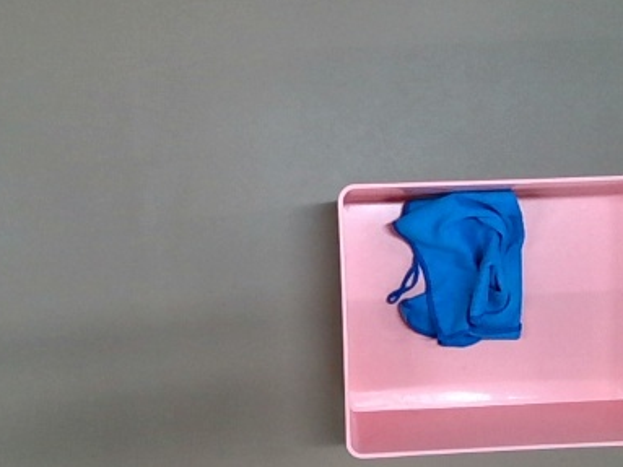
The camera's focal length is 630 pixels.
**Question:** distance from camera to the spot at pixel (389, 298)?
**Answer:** about 64.8 centimetres

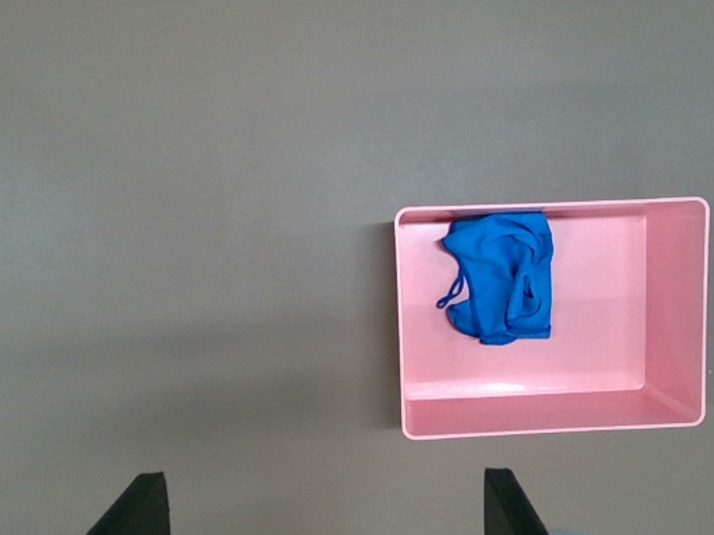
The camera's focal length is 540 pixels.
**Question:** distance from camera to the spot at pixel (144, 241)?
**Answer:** about 64.6 centimetres

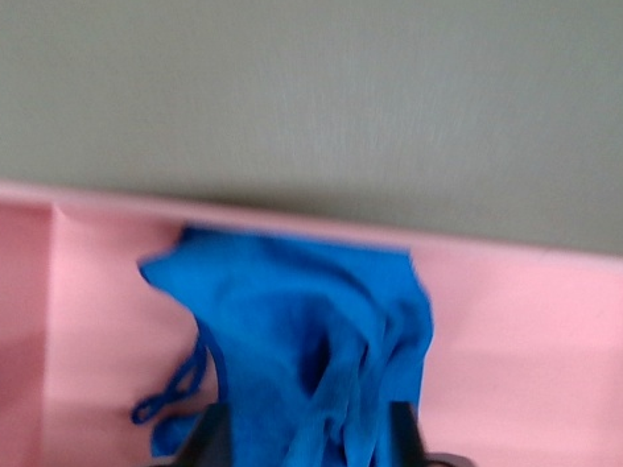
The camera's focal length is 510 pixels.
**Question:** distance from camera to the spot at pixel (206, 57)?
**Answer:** about 23.7 centimetres

